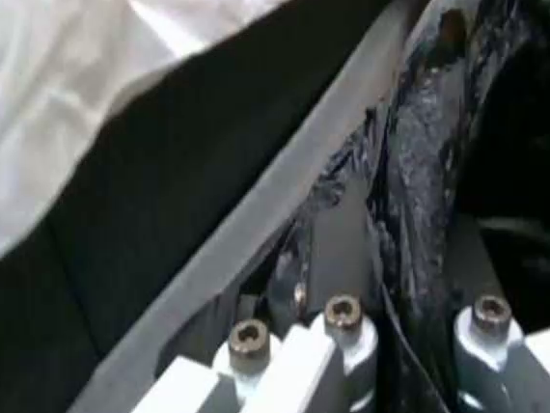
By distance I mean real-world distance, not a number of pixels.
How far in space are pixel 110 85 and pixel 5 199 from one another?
0.277ft

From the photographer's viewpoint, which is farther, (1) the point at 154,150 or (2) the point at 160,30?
(1) the point at 154,150

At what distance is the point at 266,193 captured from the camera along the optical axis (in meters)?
0.54

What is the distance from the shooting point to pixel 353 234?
0.12 metres

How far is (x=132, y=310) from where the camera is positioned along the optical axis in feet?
1.36

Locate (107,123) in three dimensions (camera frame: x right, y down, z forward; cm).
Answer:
(-12.0, -4.6, 36.4)

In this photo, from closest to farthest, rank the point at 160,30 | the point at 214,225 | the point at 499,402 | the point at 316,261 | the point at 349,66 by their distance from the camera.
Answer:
the point at 499,402
the point at 316,261
the point at 160,30
the point at 214,225
the point at 349,66

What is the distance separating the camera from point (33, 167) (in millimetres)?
255

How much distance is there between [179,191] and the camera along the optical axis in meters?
0.44

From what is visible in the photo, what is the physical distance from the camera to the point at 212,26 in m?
0.37

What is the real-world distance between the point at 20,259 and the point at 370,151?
0.882 feet

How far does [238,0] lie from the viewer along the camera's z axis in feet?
1.27

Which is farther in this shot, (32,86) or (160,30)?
(160,30)

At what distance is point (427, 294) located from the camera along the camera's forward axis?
0.329 ft

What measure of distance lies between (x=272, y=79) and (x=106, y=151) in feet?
0.77

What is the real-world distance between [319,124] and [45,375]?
39.4cm

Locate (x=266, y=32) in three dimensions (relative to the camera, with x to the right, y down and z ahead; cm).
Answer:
(-0.7, -14.5, 52.8)

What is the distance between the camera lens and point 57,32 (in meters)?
0.25

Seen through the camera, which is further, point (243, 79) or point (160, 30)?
point (243, 79)

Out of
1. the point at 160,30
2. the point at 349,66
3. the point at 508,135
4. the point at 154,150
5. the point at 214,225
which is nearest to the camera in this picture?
the point at 508,135

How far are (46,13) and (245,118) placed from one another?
0.28m

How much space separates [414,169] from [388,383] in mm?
41

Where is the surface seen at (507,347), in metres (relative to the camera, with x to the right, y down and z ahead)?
(0.045, 0.021, 0.086)
